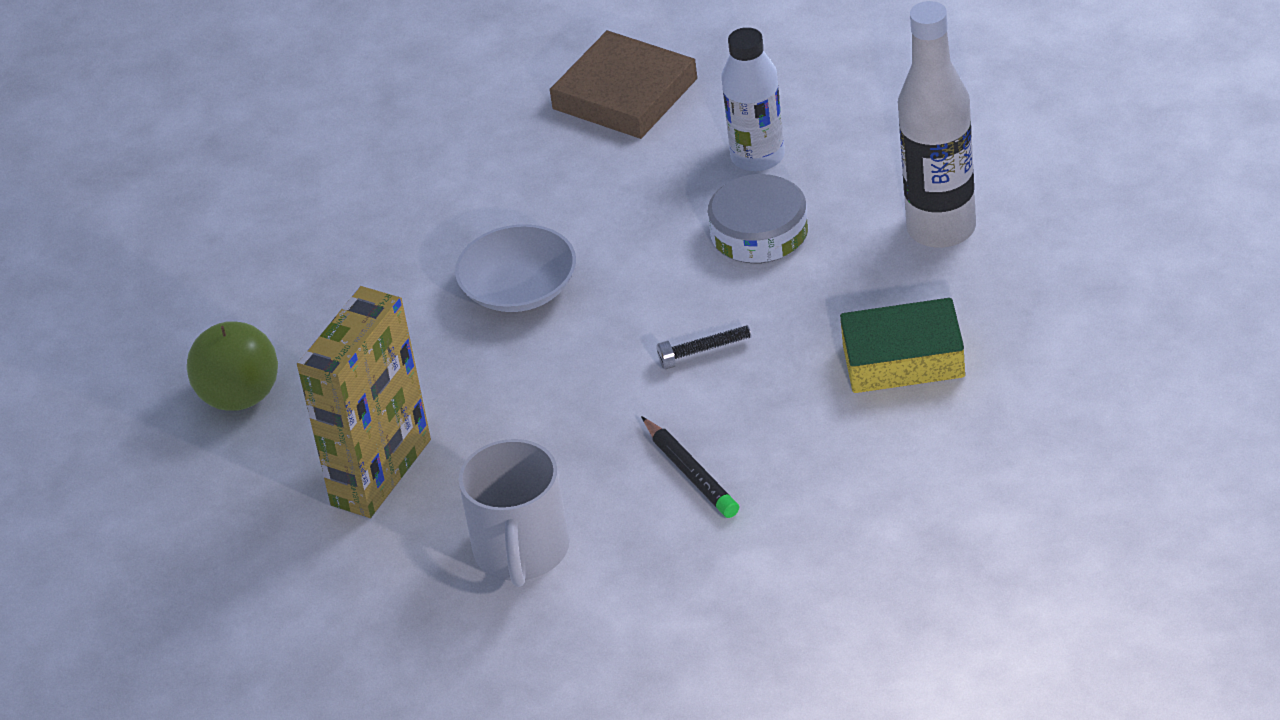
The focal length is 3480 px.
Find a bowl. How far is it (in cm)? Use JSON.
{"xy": [516, 267], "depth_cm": 300.5}
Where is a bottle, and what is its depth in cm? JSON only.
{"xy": [935, 137], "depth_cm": 288.8}
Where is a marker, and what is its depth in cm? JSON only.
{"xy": [692, 469], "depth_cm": 279.1}
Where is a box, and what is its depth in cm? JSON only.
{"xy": [364, 401], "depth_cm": 274.7}
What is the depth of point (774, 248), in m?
2.967
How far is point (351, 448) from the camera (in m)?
2.755
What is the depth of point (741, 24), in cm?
322.4
